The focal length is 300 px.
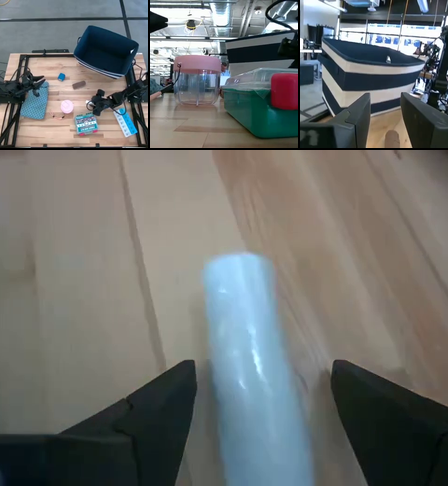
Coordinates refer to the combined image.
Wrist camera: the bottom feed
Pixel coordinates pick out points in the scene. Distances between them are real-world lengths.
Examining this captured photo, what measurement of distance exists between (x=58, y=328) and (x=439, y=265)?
155mm

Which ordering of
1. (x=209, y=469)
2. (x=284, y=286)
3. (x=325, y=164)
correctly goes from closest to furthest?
1. (x=209, y=469)
2. (x=284, y=286)
3. (x=325, y=164)

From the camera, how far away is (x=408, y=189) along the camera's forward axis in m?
0.14

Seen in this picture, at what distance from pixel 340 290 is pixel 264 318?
4.0 centimetres

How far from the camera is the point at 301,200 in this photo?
13.5cm

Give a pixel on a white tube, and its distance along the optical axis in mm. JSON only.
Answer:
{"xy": [247, 355], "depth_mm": 96}

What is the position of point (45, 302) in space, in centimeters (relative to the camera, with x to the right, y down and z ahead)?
(-6.7, -0.6, 11.6)

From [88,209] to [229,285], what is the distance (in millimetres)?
75

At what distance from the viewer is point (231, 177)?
0.455ft

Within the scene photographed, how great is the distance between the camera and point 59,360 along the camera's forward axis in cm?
10.9

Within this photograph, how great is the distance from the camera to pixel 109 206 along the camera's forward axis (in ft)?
0.43

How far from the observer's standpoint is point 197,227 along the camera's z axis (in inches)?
5.06

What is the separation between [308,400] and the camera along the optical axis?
0.347ft

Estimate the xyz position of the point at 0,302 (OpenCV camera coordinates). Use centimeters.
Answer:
(-8.3, -0.6, 11.5)

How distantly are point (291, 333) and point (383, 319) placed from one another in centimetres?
3.8

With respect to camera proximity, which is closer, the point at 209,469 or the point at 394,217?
the point at 209,469

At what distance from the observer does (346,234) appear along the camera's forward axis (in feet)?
0.43

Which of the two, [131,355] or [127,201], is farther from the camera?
[127,201]
